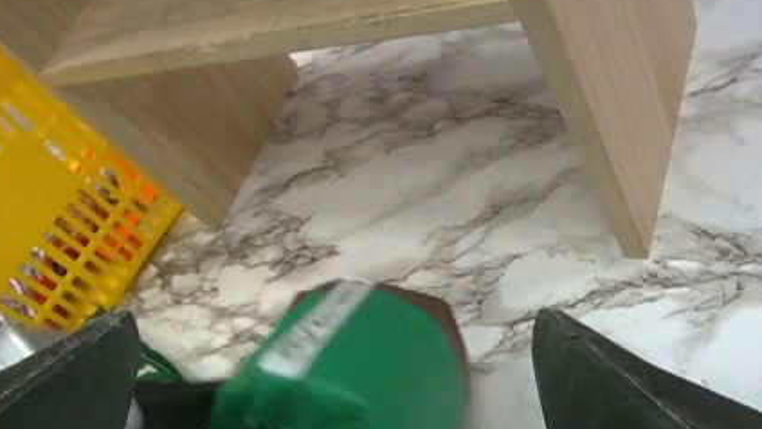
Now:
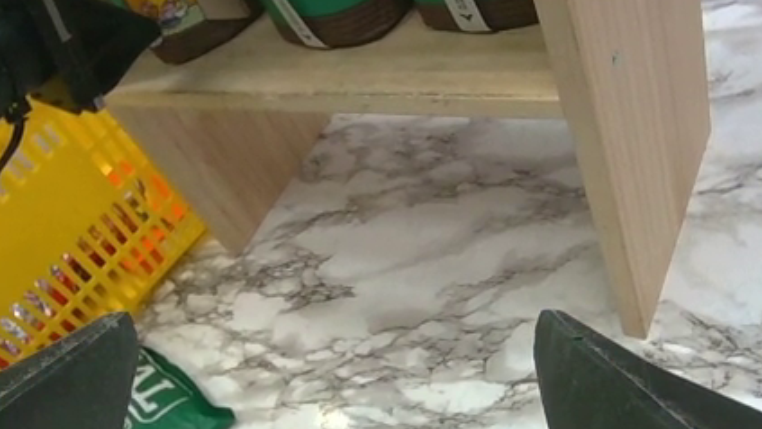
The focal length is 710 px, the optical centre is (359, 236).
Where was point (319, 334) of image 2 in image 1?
hidden
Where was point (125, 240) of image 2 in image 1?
[97, 229]
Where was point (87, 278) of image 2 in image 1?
[63, 273]
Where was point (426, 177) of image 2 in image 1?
[401, 120]
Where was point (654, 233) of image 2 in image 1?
[643, 142]
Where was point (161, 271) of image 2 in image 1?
[141, 256]
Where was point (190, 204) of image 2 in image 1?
[159, 182]
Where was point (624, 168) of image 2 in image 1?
[595, 70]
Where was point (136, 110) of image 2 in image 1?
[81, 89]
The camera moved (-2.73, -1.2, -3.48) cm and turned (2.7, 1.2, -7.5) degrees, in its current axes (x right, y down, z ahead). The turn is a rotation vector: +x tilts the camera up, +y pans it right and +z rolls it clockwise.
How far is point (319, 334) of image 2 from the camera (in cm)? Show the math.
In image 1: hidden, so can't triangulate
Depth by eye ≈ 59.1 cm
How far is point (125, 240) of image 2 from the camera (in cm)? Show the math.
In image 1: (97, 229)
Lens distortion: small
Without the rotation = (97, 229) rotated by (-2.7, -1.2, 7.5) degrees = (81, 227)
Parallax in x = 81 − 125 = -44 px
Pixels from centre = 81 − 359 = -278 px
Depth = (focal length × move right − pixels from centre × move ahead) ÷ parallax = (710 × (-2.73) − (-278) × (-3.48)) ÷ (-44) = (-1938.3 − 967.44) ÷ (-44) = -2905.74 ÷ (-44) = 66.0 cm
